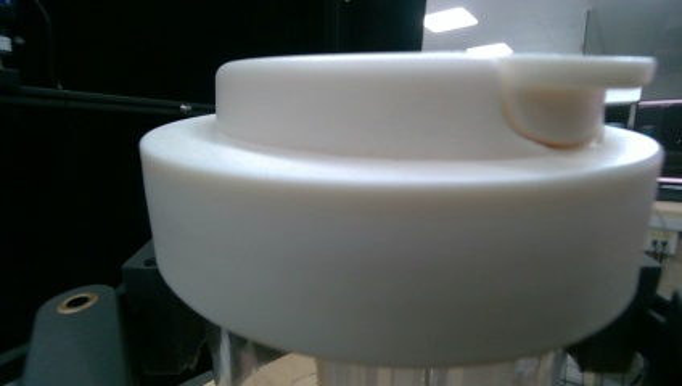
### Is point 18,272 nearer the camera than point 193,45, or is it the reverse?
point 18,272

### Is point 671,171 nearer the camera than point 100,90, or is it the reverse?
point 100,90

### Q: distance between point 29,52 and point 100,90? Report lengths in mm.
around 144 millimeters

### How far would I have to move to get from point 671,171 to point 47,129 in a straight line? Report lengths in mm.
around 2149 millimeters

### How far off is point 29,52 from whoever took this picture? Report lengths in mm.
around 761 millimeters

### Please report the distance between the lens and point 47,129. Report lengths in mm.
around 790 millimeters

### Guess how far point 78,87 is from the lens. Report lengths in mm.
around 831 millimeters

